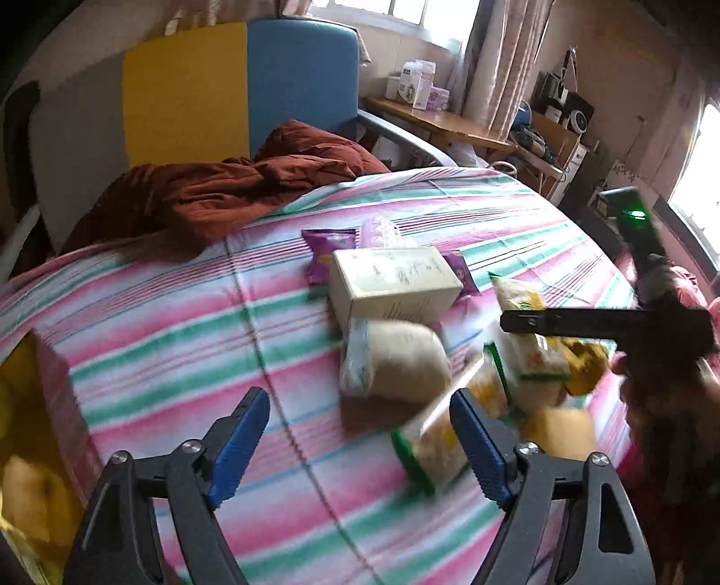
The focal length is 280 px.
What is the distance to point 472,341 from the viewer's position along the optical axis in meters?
0.244

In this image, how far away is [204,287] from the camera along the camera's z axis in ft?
0.753

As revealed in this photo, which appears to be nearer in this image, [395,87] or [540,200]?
[540,200]

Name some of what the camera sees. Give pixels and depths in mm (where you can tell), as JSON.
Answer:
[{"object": "similar cracker packet", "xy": [428, 450], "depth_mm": 151}, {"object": "wooden desk", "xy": [432, 117], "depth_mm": 855}, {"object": "rust-red blanket", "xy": [225, 189], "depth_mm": 268}, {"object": "cream box", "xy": [392, 284], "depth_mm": 203}, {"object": "brown-walled box", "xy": [50, 405]}]

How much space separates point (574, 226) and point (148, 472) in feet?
2.706

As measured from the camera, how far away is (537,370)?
182 mm

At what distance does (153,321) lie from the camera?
198 mm

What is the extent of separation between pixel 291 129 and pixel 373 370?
56.8 centimetres

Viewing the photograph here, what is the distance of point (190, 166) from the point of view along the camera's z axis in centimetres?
24.0

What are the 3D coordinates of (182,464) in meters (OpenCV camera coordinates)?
(-0.053, 0.045, 0.061)

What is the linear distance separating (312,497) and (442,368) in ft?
0.400

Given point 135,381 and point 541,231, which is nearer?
point 135,381

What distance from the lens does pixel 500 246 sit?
0.361 metres

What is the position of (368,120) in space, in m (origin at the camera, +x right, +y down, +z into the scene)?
(0.035, -0.640, 0.748)

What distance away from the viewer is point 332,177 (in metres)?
0.347

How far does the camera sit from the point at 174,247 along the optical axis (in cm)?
25.3

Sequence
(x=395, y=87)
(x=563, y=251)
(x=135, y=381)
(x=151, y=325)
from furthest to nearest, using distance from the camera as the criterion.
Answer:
(x=395, y=87) > (x=563, y=251) > (x=151, y=325) > (x=135, y=381)

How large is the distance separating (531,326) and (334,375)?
15.7 centimetres
